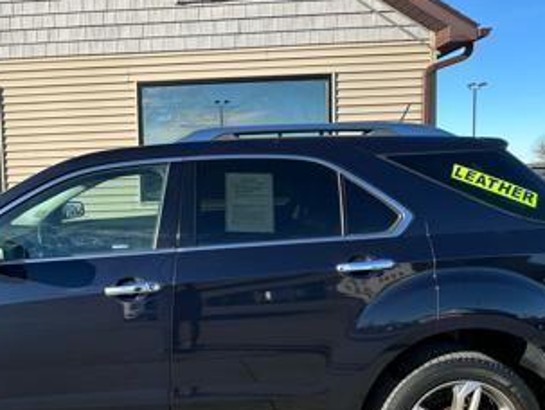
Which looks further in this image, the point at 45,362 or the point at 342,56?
the point at 342,56

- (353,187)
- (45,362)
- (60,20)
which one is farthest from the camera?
(60,20)

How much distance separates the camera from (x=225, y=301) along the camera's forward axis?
2587mm

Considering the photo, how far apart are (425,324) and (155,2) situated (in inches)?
253

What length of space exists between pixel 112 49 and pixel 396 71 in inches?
156

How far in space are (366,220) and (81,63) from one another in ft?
19.9

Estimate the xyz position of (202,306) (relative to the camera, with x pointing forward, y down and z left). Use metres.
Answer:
(2.56, 0.47, 0.33)

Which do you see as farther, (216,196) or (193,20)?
(193,20)

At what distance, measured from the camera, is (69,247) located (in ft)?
8.47

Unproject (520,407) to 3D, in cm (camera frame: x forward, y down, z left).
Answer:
(291, 96, -113)

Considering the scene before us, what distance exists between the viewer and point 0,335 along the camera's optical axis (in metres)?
2.38

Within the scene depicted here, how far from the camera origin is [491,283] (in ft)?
9.42

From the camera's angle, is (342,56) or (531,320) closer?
(531,320)

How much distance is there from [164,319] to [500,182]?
5.88ft

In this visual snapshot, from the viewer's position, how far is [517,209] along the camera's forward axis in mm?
3034

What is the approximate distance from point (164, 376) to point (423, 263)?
52.0 inches

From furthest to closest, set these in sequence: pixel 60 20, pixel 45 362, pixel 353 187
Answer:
pixel 60 20, pixel 353 187, pixel 45 362

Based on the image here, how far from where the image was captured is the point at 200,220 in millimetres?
2685

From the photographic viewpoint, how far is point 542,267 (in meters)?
2.95

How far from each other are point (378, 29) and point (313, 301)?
21.0 feet

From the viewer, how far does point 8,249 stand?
8.10 feet

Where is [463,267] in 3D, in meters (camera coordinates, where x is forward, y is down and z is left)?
(2.86, 0.29, -0.86)

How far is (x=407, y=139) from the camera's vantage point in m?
3.06
